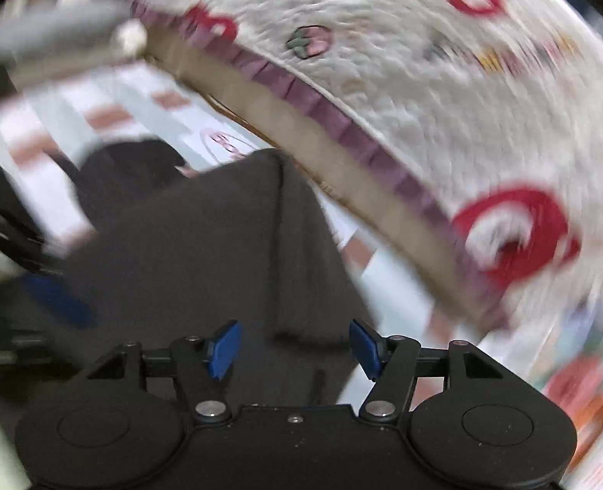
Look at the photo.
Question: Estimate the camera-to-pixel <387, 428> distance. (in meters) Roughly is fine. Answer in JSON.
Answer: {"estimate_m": 0.05}

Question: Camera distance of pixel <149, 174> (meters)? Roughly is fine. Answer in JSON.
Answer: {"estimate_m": 0.33}

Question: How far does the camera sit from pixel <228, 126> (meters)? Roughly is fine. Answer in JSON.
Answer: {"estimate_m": 0.48}

